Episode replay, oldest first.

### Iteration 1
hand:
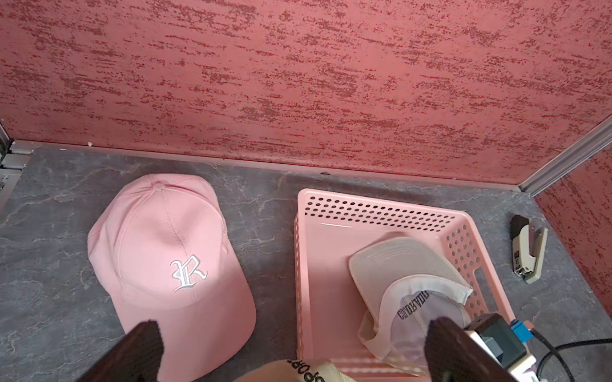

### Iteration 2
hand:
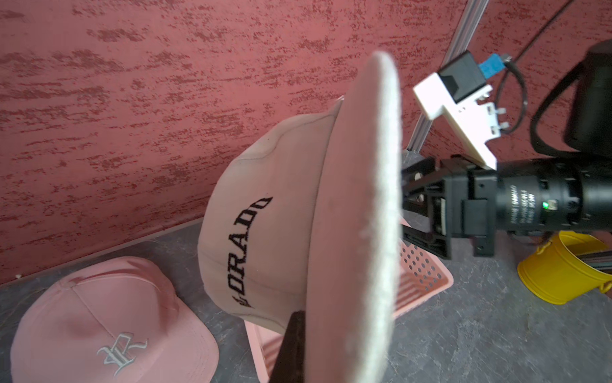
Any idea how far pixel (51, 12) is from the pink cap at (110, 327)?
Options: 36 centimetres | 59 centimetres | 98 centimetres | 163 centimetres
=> 36 centimetres
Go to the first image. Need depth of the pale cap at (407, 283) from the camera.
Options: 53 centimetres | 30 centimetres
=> 53 centimetres
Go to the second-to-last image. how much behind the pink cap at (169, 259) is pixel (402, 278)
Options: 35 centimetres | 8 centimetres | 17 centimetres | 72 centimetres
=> 17 centimetres
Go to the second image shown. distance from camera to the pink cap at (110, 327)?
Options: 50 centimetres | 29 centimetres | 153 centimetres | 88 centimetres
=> 29 centimetres
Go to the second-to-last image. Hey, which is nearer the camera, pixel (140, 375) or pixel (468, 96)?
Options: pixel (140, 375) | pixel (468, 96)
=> pixel (140, 375)
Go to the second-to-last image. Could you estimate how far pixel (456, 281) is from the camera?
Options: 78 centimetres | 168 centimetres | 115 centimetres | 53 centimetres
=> 53 centimetres
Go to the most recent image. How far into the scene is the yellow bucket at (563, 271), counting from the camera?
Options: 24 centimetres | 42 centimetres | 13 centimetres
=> 42 centimetres
